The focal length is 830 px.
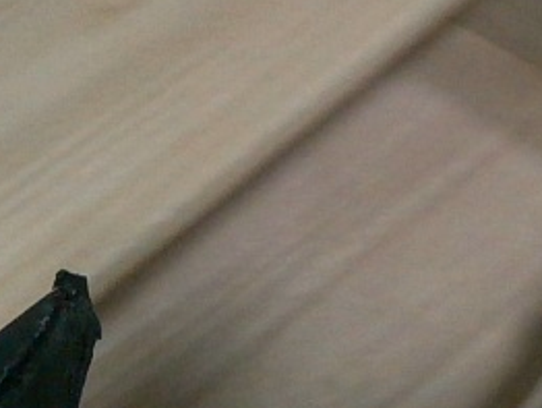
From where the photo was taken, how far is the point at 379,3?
0.30 m

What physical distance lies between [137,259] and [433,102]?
0.597 feet

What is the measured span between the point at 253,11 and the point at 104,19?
5.6 cm

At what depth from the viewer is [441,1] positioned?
0.30m

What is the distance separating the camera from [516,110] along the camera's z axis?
0.36 metres

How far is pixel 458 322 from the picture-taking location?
0.31 m

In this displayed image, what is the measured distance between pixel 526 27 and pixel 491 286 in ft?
0.41

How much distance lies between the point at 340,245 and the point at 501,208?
0.226 feet

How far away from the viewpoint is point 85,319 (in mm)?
104

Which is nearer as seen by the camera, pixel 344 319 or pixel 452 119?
pixel 344 319

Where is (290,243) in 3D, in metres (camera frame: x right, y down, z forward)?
(0.009, 0.016, 0.343)

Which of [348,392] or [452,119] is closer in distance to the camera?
[348,392]

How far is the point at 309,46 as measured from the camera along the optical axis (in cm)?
28.8

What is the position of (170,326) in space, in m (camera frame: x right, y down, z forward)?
(-0.038, 0.046, 0.326)

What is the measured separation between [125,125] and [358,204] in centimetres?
11.7

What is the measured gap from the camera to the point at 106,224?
25.0cm

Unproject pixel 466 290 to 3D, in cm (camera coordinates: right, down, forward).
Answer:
(7.6, 3.3, 32.0)

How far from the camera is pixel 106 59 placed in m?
0.30

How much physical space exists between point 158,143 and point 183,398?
9.9 cm

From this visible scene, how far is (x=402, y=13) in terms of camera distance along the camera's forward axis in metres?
0.29
